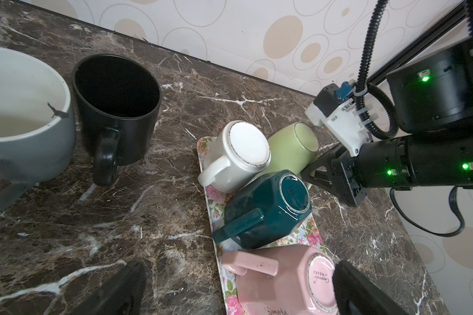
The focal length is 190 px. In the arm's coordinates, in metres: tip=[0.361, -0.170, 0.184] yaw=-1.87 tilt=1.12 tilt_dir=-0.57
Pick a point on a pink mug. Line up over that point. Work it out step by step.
Pink mug: at (287, 285)
Where the gripper would land: (162, 289)
Gap right in the image ≈ 0.100 m
Gap up in the image ≈ 0.001 m
Image right, in the arm's axes = (cos(yaw), sin(yaw)) = (cos(-1.87), sin(-1.87)) = (-0.295, -0.956)
Image up, in the arm's axes = (-sin(yaw), cos(yaw)) = (0.956, -0.295)
Move = gap right × image right + gap up × image up = 0.100 × (-0.295, -0.956) + 0.001 × (0.956, -0.295) = (-0.029, -0.096) m
New position = tip + move = (0.361, -0.170) + (-0.029, -0.096) = (0.332, -0.266) m
Distance to move = √((-0.029)² + (-0.096)²) = 0.100 m
Already lined up (within 0.02 m)? 0.100 ≥ 0.02, so no
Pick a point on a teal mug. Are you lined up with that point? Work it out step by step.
Teal mug: at (266, 208)
Where the gripper would land: (162, 289)
Gap right in the image ≈ 0.080 m
Gap up in the image ≈ 0.072 m
Image right, in the arm's axes = (cos(yaw), sin(yaw)) = (cos(-1.87), sin(-1.87)) = (-0.295, -0.956)
Image up, in the arm's axes = (-sin(yaw), cos(yaw)) = (0.956, -0.295)
Move = gap right × image right + gap up × image up = 0.080 × (-0.295, -0.956) + 0.072 × (0.956, -0.295) = (0.045, -0.098) m
New position = tip + move = (0.361, -0.170) + (0.045, -0.098) = (0.406, -0.268) m
Distance to move = √(0.045² + (-0.098)²) = 0.108 m
Lined up (within 0.02 m)? 0.108 ≥ 0.02, so no
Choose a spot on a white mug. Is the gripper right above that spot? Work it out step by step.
White mug: at (239, 156)
Where the gripper would land: (162, 289)
Gap right in the image ≈ 0.053 m
Gap up in the image ≈ 0.138 m
Image right, in the arm's axes = (cos(yaw), sin(yaw)) = (cos(-1.87), sin(-1.87)) = (-0.295, -0.956)
Image up, in the arm's axes = (-sin(yaw), cos(yaw)) = (0.956, -0.295)
Move = gap right × image right + gap up × image up = 0.053 × (-0.295, -0.956) + 0.138 × (0.956, -0.295) = (0.116, -0.091) m
New position = tip + move = (0.361, -0.170) + (0.116, -0.091) = (0.477, -0.261) m
Distance to move = √(0.116² + (-0.091)²) = 0.147 m
Lined up (within 0.02 m)? 0.147 ≥ 0.02, so no
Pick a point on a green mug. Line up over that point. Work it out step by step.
Green mug: at (291, 146)
Where the gripper would land: (162, 289)
Gap right in the image ≈ 0.146 m
Gap up in the image ≈ 0.183 m
Image right, in the arm's axes = (cos(yaw), sin(yaw)) = (cos(-1.87), sin(-1.87)) = (-0.295, -0.956)
Image up, in the arm's axes = (-sin(yaw), cos(yaw)) = (0.956, -0.295)
Move = gap right × image right + gap up × image up = 0.146 × (-0.295, -0.956) + 0.183 × (0.956, -0.295) = (0.132, -0.194) m
New position = tip + move = (0.361, -0.170) + (0.132, -0.194) = (0.493, -0.364) m
Distance to move = √(0.132² + (-0.194)²) = 0.235 m
Already lined up (within 0.02 m)? 0.235 ≥ 0.02, so no
